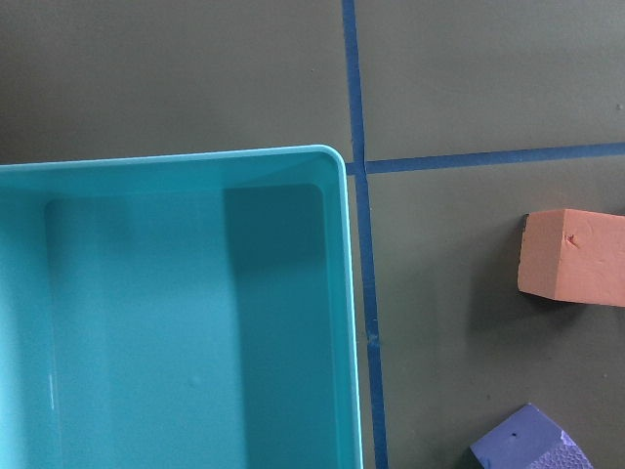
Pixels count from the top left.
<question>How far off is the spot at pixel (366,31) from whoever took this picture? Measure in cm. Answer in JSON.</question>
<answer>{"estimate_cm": 35.8}</answer>
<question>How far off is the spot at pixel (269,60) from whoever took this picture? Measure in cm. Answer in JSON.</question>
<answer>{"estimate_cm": 35.8}</answer>
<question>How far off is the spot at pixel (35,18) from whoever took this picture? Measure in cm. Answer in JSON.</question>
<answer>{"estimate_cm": 35.9}</answer>
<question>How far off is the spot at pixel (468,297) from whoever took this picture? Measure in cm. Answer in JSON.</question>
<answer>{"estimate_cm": 36.1}</answer>
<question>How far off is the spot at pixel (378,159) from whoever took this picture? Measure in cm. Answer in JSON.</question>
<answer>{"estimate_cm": 35.9}</answer>
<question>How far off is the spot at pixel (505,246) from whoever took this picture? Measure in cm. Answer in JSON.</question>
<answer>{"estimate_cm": 36.0}</answer>
